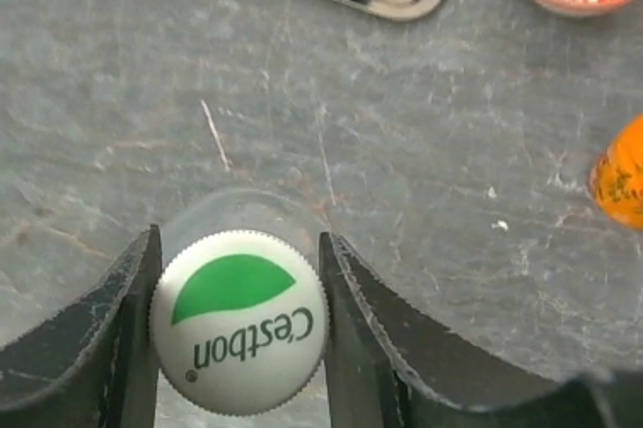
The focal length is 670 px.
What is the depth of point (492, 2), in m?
0.554
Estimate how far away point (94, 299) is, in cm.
10.4
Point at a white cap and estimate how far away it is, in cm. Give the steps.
Pixel: (239, 307)
Endpoints: (239, 231), (239, 415)
Apparent span = 415 − 231 = 184 px
Real span ≈ 3.3 cm
Depth = focal length × real span ÷ apparent span = 670 × 3.3 ÷ 184 = 12.0 cm
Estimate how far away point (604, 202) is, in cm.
46.5
